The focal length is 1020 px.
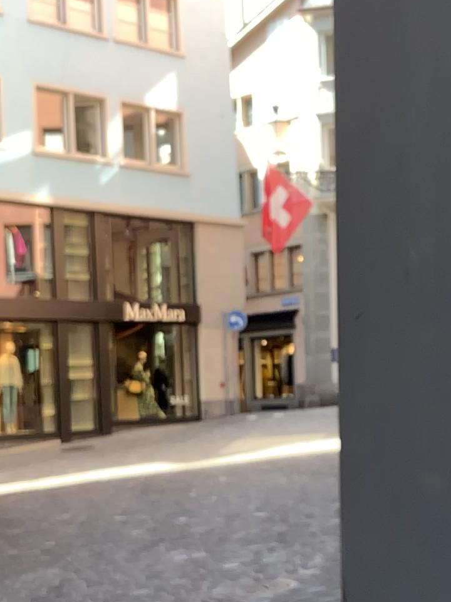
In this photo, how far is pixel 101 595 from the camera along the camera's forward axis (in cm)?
483

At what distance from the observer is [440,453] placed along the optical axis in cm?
189

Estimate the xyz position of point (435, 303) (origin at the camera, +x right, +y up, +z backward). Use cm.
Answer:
(40, 0, -190)

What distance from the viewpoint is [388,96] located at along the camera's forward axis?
7.12 ft

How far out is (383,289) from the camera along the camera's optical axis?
2.20 m

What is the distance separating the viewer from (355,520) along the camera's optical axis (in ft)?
7.91

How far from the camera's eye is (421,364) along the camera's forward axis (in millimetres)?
1980

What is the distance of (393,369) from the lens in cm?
216

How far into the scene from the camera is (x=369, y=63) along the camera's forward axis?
228 cm

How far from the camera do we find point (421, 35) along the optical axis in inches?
78.3
